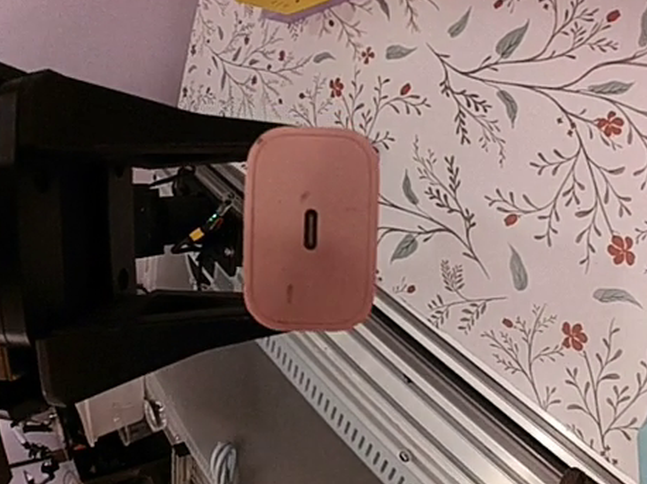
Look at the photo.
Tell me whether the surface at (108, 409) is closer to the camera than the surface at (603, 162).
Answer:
No
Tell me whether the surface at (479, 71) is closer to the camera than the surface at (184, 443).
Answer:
Yes
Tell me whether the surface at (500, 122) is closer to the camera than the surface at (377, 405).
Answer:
Yes
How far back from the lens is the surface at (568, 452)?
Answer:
0.277 m
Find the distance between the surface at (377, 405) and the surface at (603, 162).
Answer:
0.280 m
